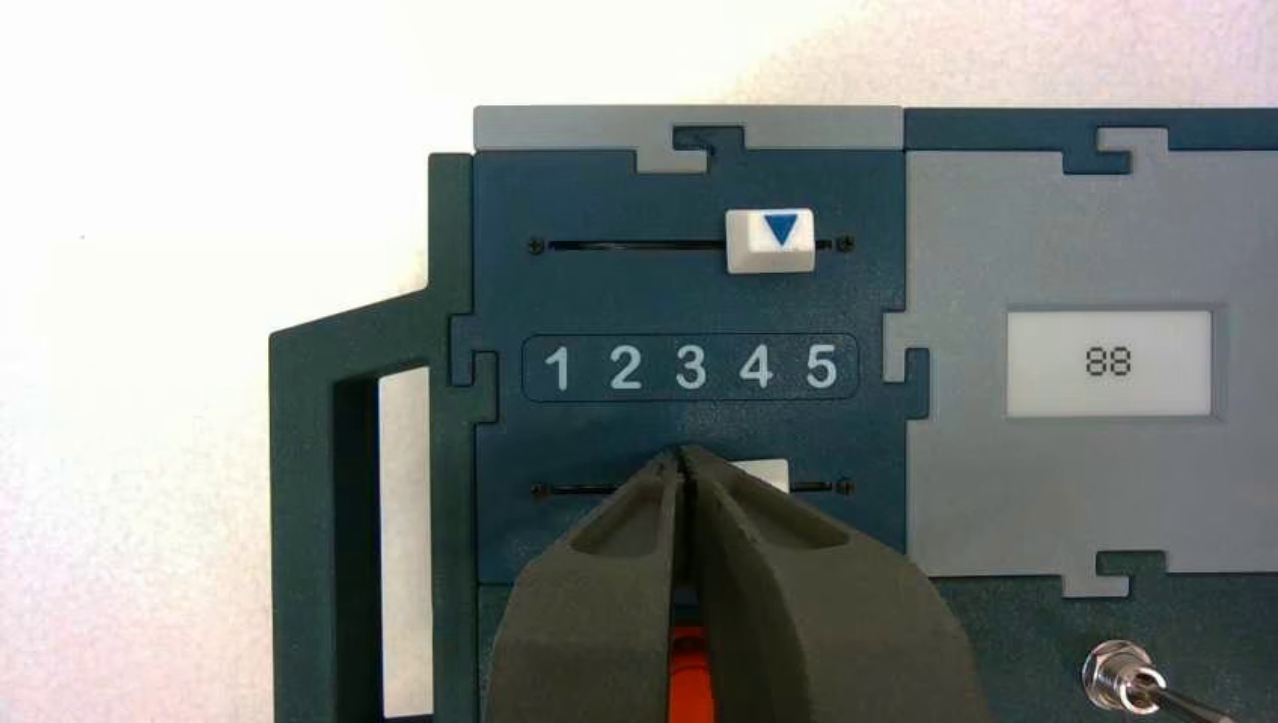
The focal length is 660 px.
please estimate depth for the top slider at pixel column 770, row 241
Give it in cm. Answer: 13.7
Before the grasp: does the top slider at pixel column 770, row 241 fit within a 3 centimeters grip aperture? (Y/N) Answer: Y.
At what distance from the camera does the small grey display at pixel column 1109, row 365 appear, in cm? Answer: 15.4
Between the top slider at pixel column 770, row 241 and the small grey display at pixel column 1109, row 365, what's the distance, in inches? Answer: 3.5
